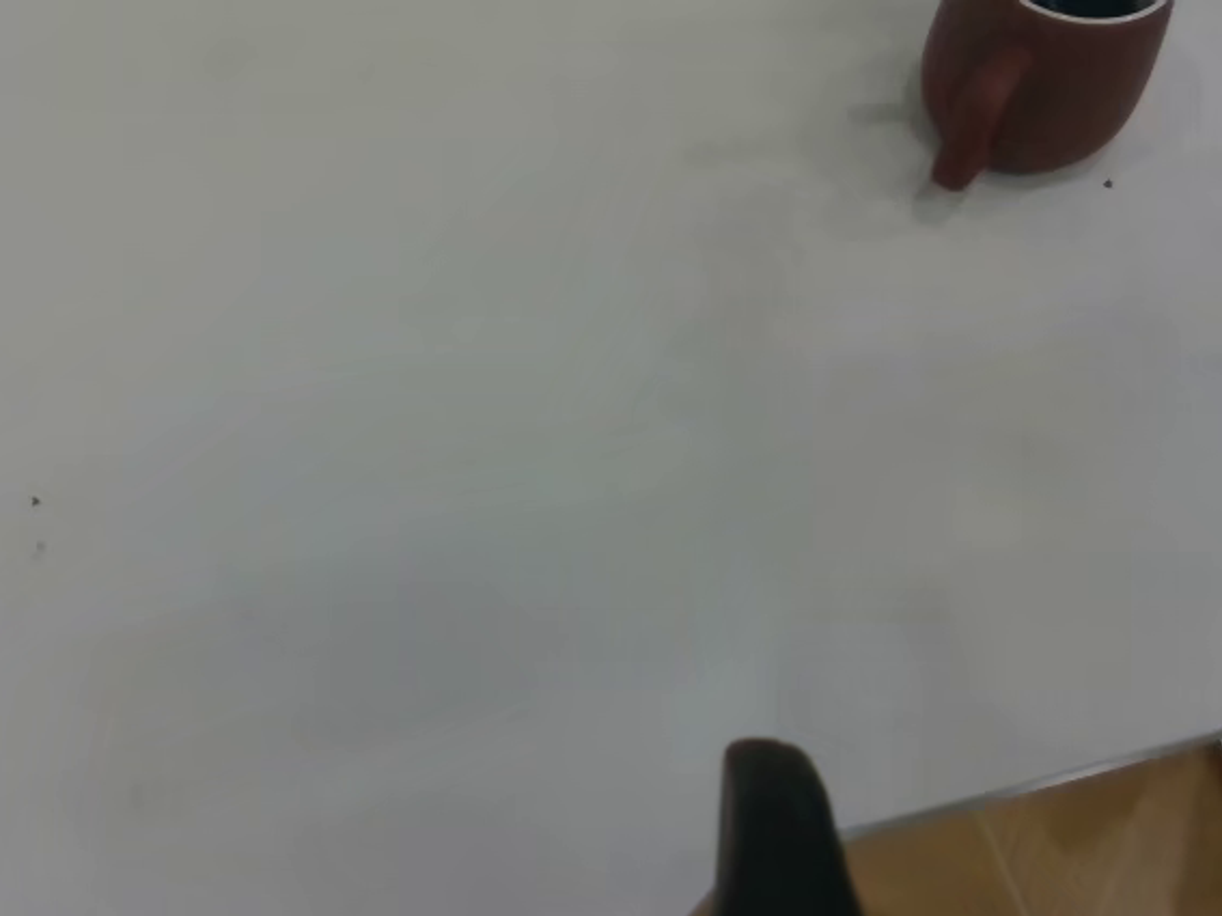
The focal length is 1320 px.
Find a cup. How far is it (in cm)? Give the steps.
Pixel: (1046, 89)
Opposite edges: (921, 95), (1141, 95)
Size in pixels = 1141 - 921 = 220 px
Physical size: about 9.1 cm
Distance = focal length * physical size / size in pixels = 1320 * 9.1 / 220 = 54.6 cm
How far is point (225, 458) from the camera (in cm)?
54.6
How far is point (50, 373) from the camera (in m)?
0.565
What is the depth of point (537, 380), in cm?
55.9
